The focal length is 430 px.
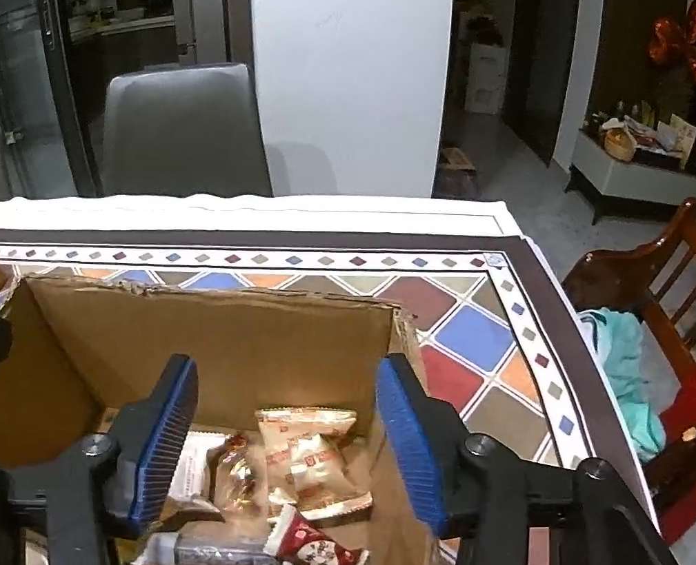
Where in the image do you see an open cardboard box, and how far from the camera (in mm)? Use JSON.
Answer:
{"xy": [212, 333], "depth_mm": 233}

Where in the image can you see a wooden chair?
[695,271]

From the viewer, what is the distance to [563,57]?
217.7 centimetres

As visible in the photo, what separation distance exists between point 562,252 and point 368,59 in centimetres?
126.1

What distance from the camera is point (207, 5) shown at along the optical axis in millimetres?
1130

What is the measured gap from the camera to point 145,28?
2.570m

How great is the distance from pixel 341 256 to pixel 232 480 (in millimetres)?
293

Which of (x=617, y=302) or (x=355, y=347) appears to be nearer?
(x=355, y=347)

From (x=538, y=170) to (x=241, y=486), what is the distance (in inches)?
106.09

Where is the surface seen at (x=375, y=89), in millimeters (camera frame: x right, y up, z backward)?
(98, 589, -1218)

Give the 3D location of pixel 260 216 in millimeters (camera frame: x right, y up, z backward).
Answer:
(-115, 87, -551)

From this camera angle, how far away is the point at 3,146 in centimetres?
62.7

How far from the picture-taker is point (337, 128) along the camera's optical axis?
4.252 feet

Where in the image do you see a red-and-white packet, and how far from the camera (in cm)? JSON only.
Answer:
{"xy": [319, 543], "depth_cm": 22.2}

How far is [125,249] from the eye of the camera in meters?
0.482

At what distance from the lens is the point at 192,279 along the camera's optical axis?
0.448 meters

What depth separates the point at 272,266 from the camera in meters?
0.476

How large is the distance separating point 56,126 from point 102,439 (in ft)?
5.841

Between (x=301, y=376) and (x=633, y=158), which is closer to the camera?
(x=301, y=376)

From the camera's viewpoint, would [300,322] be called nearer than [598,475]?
No
